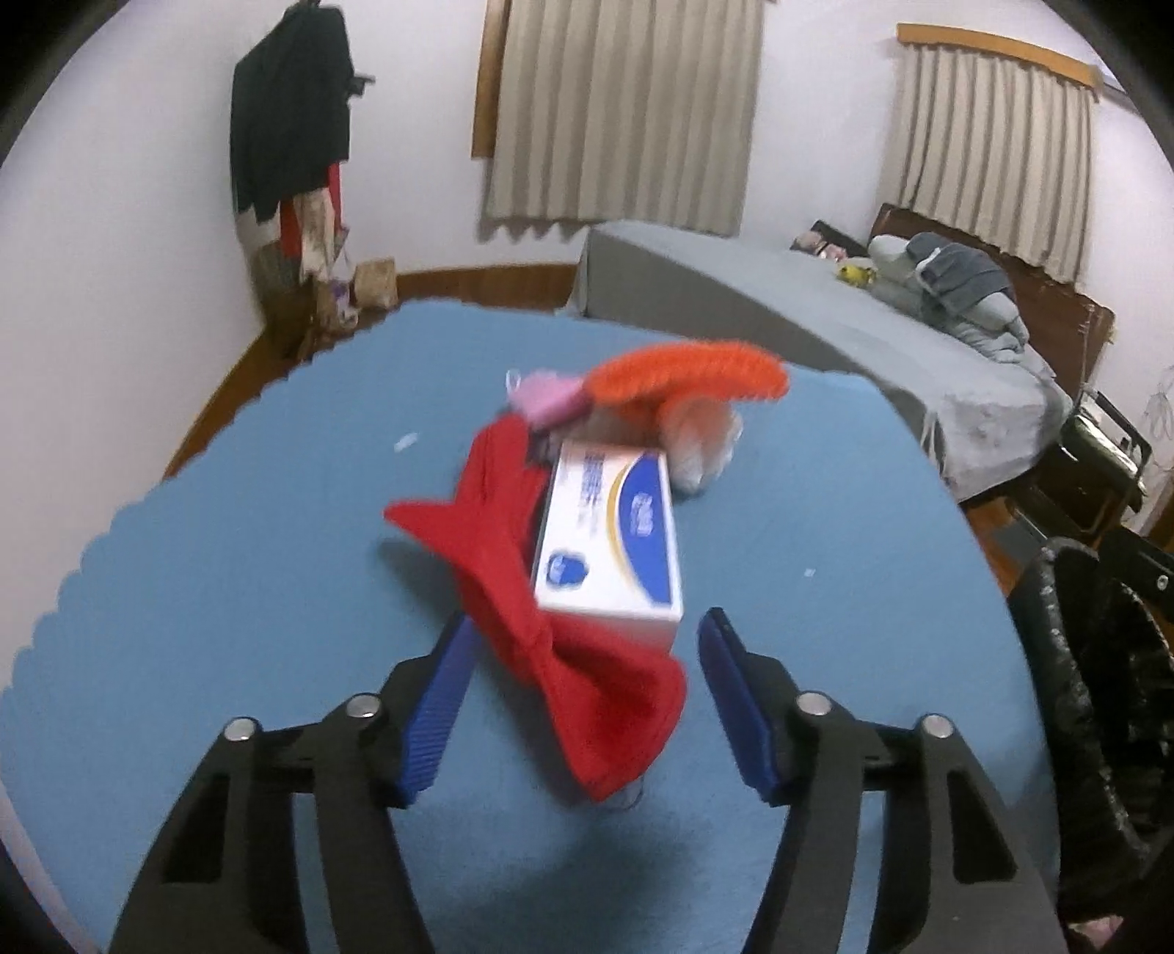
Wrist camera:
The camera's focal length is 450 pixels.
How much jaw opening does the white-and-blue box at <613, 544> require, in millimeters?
54 millimeters
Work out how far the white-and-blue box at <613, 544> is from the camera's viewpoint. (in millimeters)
170 millimeters
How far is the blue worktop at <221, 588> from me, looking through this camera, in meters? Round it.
0.16 meters
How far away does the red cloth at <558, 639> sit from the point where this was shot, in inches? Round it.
6 inches
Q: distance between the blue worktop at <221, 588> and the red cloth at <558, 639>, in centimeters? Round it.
17 centimeters
